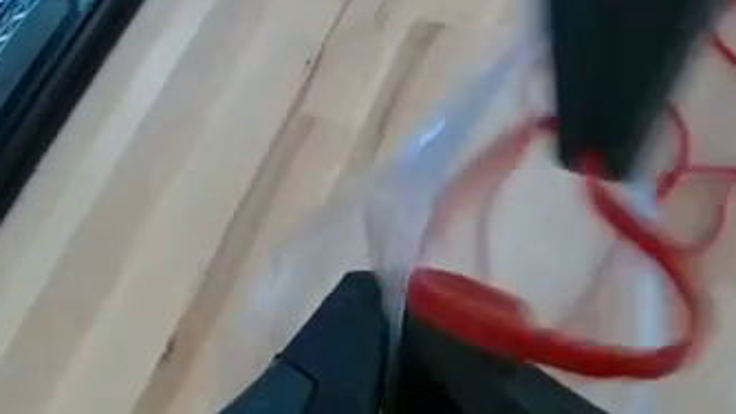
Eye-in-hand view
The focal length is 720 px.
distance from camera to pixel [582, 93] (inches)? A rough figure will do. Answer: I'd say 4 inches.
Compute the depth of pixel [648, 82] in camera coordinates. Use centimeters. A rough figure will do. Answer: Looks like 10 centimeters.
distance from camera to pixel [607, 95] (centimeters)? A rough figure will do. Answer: Pixel [607, 95] sits about 10 centimeters away.
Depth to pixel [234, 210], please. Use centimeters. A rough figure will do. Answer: The depth is 35 centimeters.
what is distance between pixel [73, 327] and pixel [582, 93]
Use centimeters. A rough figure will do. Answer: Roughly 31 centimeters in a straight line.
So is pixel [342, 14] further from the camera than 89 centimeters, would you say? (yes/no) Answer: No.
